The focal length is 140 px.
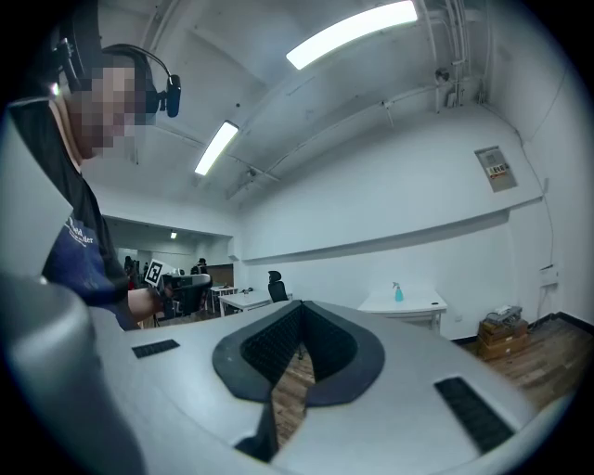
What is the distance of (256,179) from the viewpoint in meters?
2.84

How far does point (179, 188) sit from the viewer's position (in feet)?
8.54

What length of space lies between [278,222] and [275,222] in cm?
10.7

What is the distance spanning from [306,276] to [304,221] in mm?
929

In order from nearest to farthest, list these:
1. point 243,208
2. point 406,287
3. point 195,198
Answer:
point 406,287 < point 195,198 < point 243,208

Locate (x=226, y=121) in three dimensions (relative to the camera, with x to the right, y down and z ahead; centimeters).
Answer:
(-86.8, -131.7, 127.2)

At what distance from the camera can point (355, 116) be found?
143.2 centimetres

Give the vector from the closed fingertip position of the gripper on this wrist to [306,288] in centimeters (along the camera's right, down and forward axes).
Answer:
(10.3, 87.6, 214.3)

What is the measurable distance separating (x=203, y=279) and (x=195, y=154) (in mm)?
3054

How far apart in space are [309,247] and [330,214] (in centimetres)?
59.0

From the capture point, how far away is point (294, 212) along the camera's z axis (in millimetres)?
2450

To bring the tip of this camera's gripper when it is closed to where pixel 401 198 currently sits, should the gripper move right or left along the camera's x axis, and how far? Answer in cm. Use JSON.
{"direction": "right", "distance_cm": 118.6}

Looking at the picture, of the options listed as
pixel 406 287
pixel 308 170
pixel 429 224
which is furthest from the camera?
pixel 308 170

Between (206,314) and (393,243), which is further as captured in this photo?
(206,314)

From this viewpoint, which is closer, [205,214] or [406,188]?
[406,188]

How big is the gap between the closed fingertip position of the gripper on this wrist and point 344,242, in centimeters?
180.0

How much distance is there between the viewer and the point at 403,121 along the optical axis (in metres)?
1.42

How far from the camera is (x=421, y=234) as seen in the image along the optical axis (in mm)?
1349

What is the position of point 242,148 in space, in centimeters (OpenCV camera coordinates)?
(-106.2, -154.1, 223.0)

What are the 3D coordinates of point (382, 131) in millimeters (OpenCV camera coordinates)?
(1193, -1492, 1611)

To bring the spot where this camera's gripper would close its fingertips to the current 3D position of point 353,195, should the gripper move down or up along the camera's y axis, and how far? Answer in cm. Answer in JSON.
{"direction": "up", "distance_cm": 57.4}

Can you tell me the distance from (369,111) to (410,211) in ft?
4.76

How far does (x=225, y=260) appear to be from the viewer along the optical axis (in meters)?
4.26

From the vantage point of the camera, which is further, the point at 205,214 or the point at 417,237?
the point at 205,214

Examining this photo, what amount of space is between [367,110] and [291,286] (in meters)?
2.93

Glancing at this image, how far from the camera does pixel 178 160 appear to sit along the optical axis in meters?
2.11

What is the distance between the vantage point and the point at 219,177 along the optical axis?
9.470 feet
